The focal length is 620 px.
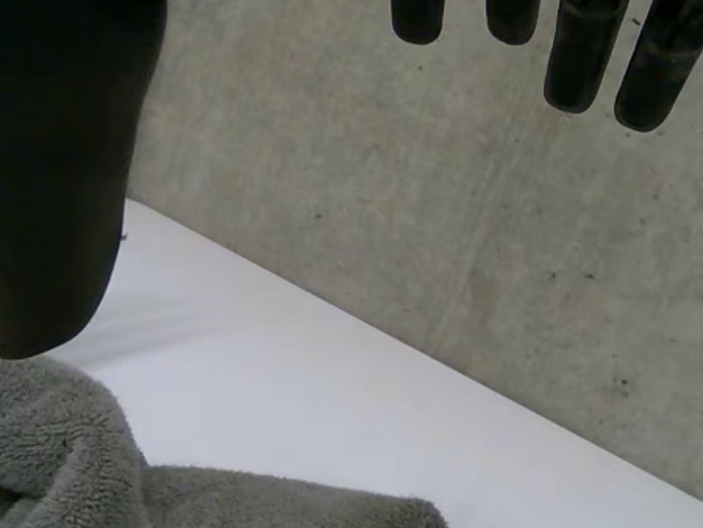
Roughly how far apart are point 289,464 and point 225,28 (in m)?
0.634

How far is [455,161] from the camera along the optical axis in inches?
28.09

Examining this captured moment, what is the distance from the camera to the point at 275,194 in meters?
0.849

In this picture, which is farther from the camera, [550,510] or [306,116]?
[306,116]

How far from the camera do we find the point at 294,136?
0.825 meters

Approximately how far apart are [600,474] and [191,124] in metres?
0.710

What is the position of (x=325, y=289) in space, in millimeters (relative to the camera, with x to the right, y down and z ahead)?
(-33, 34, 819)

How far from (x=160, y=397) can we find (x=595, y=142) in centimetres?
49.1

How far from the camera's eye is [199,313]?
0.675 m

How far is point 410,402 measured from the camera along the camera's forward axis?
0.626 metres

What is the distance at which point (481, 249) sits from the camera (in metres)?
0.707

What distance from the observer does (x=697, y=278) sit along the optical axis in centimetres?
59.5

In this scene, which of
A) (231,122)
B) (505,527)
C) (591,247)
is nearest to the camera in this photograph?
(505,527)

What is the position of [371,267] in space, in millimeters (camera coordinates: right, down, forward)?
(26, 5, 784)

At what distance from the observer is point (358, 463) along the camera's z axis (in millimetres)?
506

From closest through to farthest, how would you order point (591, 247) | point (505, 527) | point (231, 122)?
point (505, 527) < point (591, 247) < point (231, 122)

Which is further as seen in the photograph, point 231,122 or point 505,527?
point 231,122

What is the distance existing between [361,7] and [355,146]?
0.558 ft

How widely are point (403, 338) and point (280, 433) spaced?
28.7cm

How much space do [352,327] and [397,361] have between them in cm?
8.4

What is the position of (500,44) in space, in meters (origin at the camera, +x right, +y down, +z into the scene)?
(0.165, -0.244, 0.671)

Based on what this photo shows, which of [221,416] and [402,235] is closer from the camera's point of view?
[221,416]

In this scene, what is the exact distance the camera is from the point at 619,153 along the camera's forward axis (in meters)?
0.622
